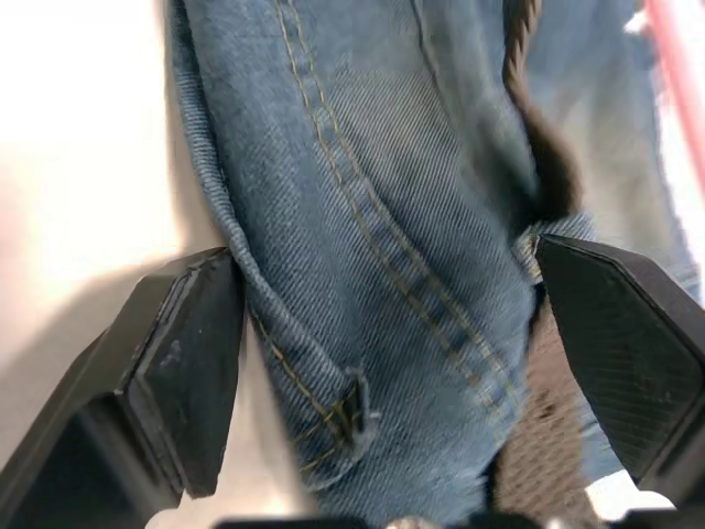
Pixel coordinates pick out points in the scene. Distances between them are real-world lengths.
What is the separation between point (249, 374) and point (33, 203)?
52mm

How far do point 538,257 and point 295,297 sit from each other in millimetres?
61

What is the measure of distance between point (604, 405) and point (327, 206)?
70 mm

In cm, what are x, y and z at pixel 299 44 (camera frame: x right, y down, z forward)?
(-1.2, -5.2, 10.6)

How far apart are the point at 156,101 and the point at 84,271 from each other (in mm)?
41

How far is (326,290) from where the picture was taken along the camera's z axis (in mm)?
97

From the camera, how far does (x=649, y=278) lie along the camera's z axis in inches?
2.82

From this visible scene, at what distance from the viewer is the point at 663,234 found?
0.627 feet

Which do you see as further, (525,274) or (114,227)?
(525,274)

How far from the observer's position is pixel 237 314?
0.091 m

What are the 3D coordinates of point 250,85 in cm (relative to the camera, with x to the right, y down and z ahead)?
(-2.1, -3.7, 9.3)

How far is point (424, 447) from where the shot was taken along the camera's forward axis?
3.82 inches

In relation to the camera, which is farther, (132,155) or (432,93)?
(432,93)

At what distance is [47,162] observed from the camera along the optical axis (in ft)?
0.270

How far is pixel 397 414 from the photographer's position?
0.316 feet

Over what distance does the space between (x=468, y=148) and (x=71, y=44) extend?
0.327ft

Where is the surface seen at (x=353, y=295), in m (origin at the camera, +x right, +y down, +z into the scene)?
(0.001, 0.009, 0.102)

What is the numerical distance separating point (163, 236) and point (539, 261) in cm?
8.7

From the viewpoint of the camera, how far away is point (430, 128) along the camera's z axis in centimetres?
12.3

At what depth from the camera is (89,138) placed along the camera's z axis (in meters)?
0.087
